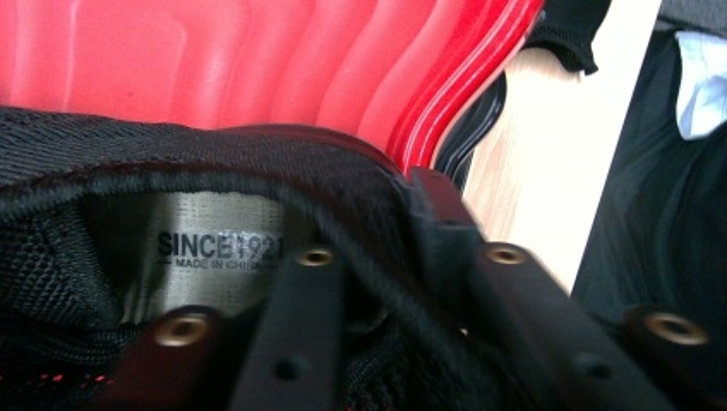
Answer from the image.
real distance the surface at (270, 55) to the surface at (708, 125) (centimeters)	49
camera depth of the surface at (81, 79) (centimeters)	14
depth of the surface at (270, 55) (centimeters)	15
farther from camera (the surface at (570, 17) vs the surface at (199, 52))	surface at (570, 17)
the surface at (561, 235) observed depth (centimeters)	43
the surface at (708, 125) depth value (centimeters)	41
